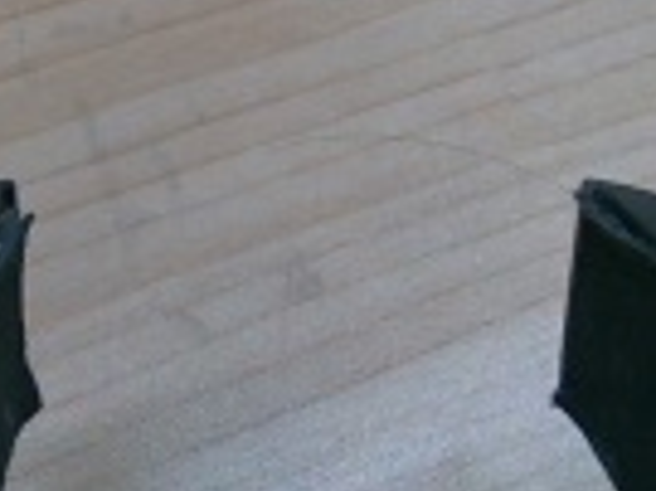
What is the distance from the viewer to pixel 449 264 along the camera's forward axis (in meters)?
0.146

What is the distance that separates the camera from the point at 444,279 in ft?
0.477

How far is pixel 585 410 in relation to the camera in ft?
0.360

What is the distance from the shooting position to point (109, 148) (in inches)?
5.96

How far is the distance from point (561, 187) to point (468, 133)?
0.59 inches

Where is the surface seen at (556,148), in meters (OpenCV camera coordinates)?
(0.032, -0.014, 0.157)

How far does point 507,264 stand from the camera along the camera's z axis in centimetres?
14.7

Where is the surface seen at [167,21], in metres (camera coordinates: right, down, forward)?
(-0.026, -0.035, 0.163)

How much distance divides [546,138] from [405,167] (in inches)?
0.84

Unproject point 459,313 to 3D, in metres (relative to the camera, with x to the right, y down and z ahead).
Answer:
(0.017, 0.009, 0.143)

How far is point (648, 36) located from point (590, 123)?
20 mm

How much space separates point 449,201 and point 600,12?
4.3 cm

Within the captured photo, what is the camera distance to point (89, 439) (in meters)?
0.131

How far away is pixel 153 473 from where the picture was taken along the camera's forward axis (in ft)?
0.425

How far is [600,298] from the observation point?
0.322 feet

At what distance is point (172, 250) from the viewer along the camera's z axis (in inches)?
5.67
